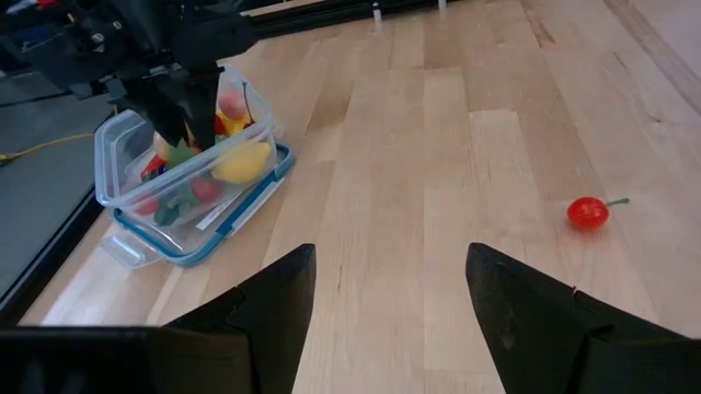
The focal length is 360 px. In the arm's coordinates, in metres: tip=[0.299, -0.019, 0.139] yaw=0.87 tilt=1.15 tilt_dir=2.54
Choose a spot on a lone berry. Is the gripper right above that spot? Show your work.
Lone berry: pixel (588, 213)
Going straight down, the gripper lands: below the image
Gap right in the image ≈ 0.132 m
Gap up in the image ≈ 0.105 m
Image right, in the arm's axes = (cos(yaw), sin(yaw)) = (cos(0.87), sin(0.87)) = (0.645, 0.764)
Image up, in the arm's axes = (-sin(yaw), cos(yaw)) = (-0.764, 0.645)
Move = gap right · image right + gap up · image up = 0.132 · (0.645, 0.764) + 0.105 · (-0.764, 0.645) = (0.005, 0.169) m
Target = tip + move = (0.299, -0.019) + (0.005, 0.169) = (0.304, 0.150) m
Length of the move = √(0.005² + 0.169²) = 0.169 m
Lined up (within 0.02 m)? 0.169 ≥ 0.02, so no
